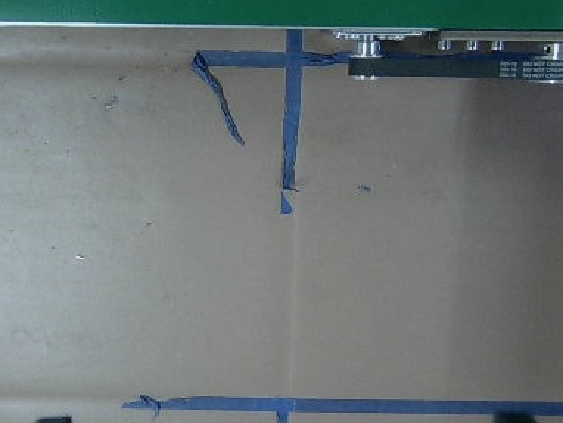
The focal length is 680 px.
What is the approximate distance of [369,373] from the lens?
0.487 metres

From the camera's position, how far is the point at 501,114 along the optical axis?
0.450 meters

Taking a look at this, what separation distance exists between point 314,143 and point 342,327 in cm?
13.0

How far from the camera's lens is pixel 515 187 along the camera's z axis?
46.2cm

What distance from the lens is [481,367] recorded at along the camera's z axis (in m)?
0.490

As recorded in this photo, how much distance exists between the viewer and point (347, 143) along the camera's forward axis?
449 mm

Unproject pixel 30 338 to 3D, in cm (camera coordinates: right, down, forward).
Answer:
(-17.5, 8.9, 46.9)

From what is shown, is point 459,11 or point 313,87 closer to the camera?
point 459,11

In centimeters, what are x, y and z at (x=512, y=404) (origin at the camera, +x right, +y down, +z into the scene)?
(16.1, 13.5, 49.8)

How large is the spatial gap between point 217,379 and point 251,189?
138mm

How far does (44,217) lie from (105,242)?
4.4 cm

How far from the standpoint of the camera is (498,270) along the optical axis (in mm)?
474

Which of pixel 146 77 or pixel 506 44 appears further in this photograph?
pixel 146 77

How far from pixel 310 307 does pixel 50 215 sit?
0.613 ft

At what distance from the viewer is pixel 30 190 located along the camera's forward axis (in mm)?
446

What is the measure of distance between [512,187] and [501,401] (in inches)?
6.02

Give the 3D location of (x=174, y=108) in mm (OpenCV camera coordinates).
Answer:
(-70, -67, 438)

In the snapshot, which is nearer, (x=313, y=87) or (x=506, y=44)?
(x=506, y=44)

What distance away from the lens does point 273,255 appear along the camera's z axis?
0.464 m

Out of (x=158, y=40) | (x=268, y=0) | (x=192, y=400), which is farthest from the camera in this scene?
(x=192, y=400)

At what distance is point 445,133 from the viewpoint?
45.1 centimetres

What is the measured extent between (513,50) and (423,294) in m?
0.177

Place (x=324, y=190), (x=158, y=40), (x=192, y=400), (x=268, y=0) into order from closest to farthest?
1. (x=268, y=0)
2. (x=158, y=40)
3. (x=324, y=190)
4. (x=192, y=400)
